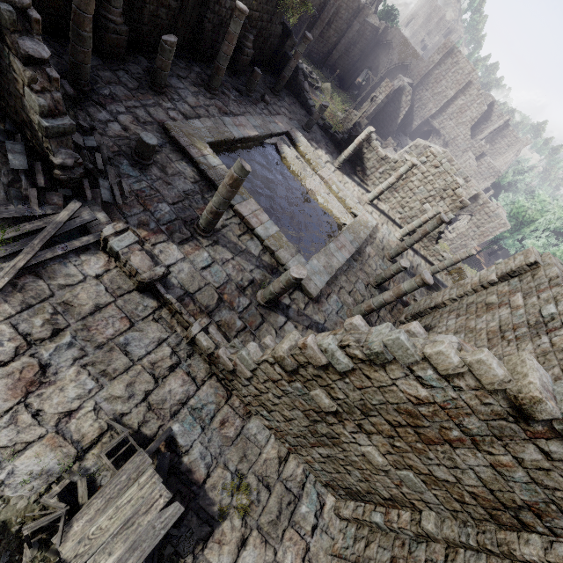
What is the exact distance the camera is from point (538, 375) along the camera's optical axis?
402 centimetres

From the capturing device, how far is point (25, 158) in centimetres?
728

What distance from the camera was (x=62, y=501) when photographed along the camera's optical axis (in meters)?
5.36

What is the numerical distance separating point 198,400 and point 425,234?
1494cm

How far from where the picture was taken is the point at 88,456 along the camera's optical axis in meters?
5.92

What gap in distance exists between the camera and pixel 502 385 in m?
3.99

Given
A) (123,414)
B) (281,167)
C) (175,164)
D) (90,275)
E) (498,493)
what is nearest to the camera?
(498,493)

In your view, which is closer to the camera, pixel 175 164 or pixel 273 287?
pixel 273 287

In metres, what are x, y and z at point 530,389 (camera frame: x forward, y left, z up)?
(3.79, -3.36, -1.45)

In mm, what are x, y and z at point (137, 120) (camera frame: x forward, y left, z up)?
(11281, 5764, 6469)

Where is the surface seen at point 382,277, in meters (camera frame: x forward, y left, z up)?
(15.10, -5.40, 0.21)

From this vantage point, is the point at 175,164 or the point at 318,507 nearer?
the point at 318,507

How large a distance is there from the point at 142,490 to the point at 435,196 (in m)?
23.0

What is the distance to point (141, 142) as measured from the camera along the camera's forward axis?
975 centimetres

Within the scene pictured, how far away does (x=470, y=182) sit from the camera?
28.7 meters

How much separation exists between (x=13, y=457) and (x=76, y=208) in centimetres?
594

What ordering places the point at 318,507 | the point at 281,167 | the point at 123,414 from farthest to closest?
the point at 281,167, the point at 318,507, the point at 123,414

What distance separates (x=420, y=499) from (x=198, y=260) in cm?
885

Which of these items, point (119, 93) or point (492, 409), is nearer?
point (492, 409)

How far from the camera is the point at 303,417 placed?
7133 millimetres

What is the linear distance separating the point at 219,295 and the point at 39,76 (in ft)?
22.8

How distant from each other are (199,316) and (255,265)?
334 cm

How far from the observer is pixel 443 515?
604cm
